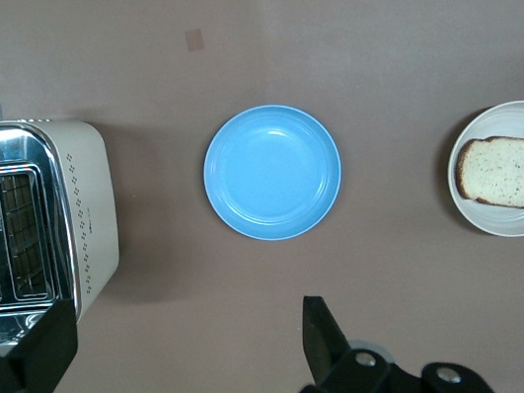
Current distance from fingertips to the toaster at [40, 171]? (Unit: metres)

Approx. 0.297 m.

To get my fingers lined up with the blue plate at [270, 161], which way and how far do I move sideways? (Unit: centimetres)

Right: 9.1 cm.

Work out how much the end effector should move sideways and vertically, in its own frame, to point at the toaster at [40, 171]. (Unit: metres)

Left: 0.174 m, up: 0.030 m.

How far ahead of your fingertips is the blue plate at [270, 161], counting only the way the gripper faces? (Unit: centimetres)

Approx. 40.8 cm.

